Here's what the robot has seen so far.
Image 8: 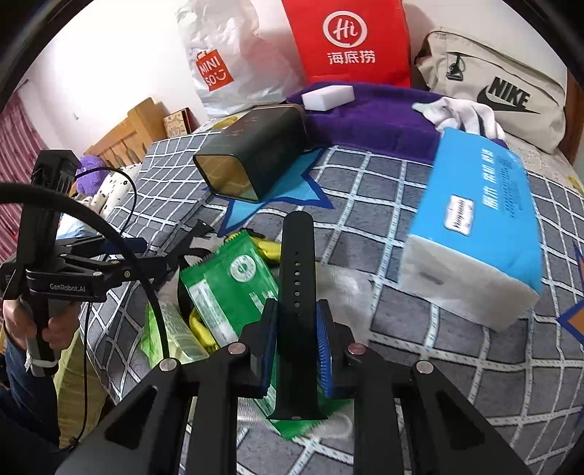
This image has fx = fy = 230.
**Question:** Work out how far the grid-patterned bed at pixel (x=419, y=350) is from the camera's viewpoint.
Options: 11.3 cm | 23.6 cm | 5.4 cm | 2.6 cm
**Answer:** 11.3 cm

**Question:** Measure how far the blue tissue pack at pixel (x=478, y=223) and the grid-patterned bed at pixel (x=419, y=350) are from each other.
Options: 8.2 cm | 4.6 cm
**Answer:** 8.2 cm

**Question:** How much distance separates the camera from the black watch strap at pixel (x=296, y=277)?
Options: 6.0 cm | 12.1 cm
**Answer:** 12.1 cm

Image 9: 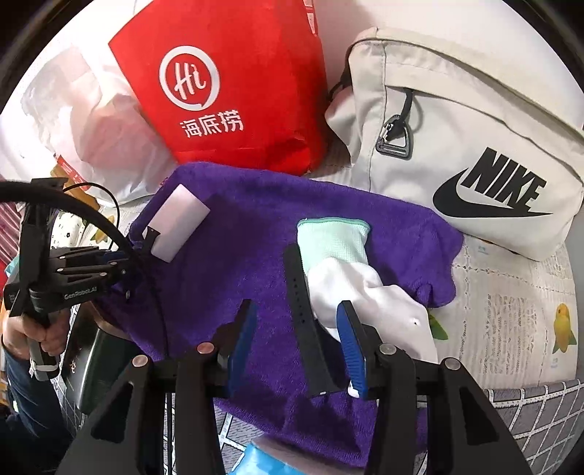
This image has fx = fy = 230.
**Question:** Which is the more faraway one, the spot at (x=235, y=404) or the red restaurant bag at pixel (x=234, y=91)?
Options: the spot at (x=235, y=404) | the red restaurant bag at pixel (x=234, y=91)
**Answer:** the red restaurant bag at pixel (x=234, y=91)

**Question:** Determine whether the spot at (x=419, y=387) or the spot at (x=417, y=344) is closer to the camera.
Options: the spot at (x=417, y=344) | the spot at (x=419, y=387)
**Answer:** the spot at (x=419, y=387)

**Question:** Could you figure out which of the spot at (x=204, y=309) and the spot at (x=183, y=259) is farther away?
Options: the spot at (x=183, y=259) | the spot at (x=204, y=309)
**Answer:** the spot at (x=183, y=259)

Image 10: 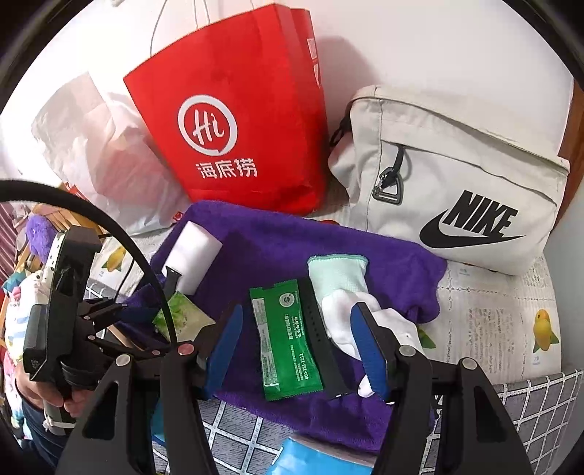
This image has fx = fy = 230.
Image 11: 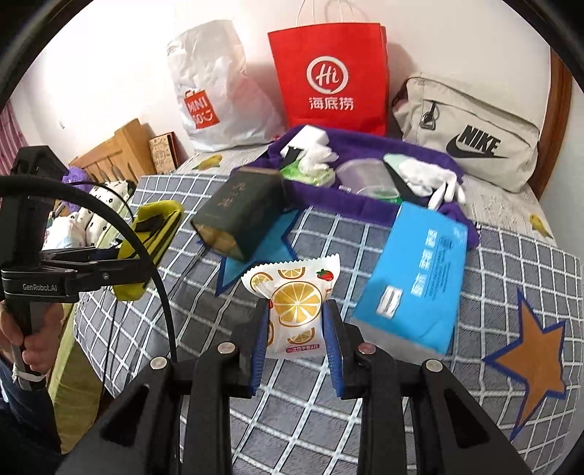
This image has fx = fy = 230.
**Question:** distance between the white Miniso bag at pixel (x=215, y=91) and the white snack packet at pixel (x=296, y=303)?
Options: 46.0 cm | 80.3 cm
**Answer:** 46.0 cm

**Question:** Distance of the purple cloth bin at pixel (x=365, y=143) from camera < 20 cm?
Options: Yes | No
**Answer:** No

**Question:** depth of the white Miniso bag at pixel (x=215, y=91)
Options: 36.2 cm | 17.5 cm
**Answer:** 36.2 cm

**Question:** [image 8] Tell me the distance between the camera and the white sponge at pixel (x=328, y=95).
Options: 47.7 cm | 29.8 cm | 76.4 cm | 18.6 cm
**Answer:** 29.8 cm

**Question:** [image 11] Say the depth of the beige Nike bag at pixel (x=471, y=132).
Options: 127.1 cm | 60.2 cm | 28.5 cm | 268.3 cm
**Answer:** 28.5 cm

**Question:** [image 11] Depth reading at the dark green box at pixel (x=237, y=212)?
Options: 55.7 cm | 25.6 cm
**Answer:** 25.6 cm

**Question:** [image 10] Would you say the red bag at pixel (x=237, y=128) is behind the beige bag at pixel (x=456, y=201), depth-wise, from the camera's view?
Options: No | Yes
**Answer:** Yes

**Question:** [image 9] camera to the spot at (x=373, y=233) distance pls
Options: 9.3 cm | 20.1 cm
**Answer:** 20.1 cm

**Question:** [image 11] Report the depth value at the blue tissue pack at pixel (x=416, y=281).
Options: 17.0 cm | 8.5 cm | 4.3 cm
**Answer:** 17.0 cm

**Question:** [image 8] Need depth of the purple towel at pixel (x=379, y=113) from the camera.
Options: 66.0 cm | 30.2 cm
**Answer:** 30.2 cm

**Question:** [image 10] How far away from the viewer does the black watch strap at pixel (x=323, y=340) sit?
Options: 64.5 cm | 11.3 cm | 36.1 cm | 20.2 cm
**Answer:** 20.2 cm

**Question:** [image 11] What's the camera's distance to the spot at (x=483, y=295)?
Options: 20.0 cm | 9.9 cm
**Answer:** 20.0 cm

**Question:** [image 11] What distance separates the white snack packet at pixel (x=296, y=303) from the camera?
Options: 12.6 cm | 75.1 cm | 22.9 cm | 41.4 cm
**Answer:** 12.6 cm

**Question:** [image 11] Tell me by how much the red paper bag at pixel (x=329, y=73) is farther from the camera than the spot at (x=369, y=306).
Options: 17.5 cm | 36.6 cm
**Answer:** 17.5 cm

